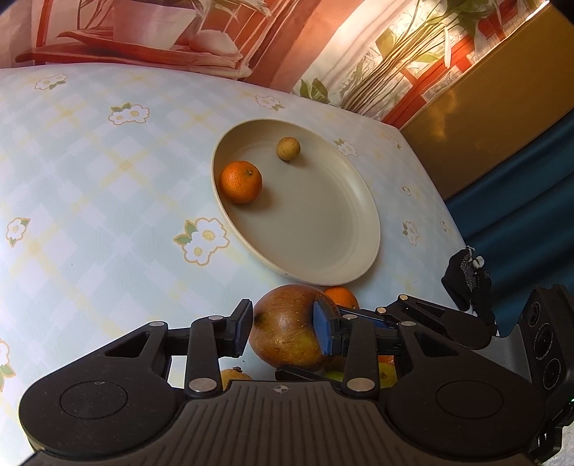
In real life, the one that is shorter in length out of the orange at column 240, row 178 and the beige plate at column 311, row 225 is the orange.
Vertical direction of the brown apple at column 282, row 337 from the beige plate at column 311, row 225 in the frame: down
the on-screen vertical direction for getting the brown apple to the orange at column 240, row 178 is up
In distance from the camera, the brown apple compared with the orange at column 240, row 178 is closer.
